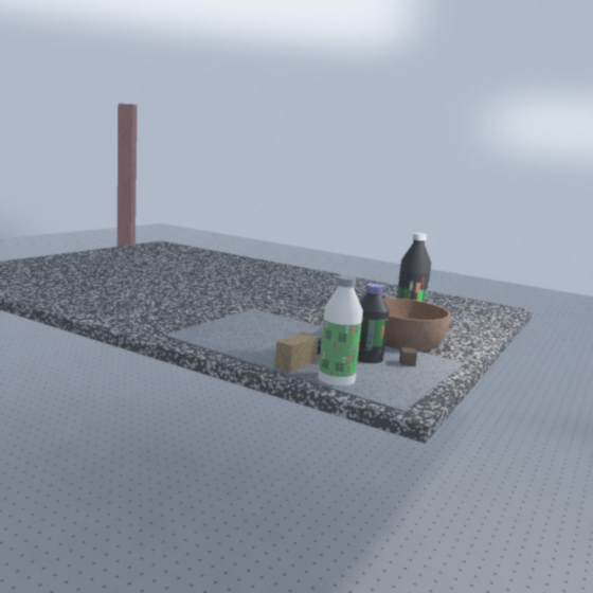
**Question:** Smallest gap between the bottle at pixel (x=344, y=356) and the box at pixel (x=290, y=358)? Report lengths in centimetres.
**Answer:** 4.0

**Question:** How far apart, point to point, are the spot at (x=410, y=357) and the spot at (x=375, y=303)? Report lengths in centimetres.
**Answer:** 12.0

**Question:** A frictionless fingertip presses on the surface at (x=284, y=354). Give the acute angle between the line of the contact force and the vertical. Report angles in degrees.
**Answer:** 90

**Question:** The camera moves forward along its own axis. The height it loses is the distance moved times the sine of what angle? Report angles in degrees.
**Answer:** 14

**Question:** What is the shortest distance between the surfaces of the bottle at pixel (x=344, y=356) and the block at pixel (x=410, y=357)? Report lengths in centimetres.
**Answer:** 12.1

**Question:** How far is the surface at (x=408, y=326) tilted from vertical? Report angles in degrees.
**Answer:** 3

